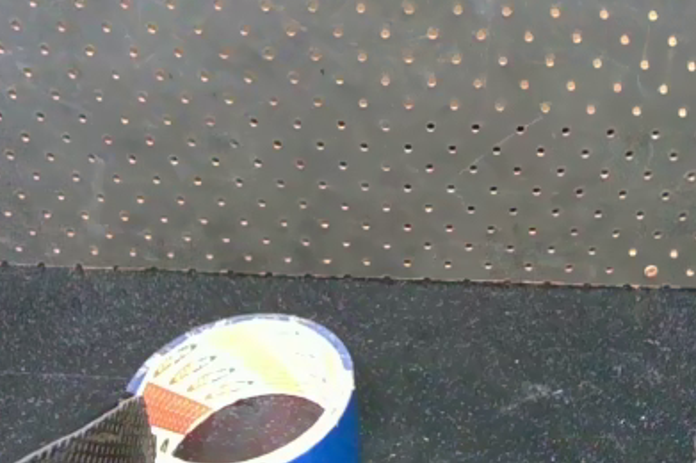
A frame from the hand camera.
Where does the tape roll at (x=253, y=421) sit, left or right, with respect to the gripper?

left

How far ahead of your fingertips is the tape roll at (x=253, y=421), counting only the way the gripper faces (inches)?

5

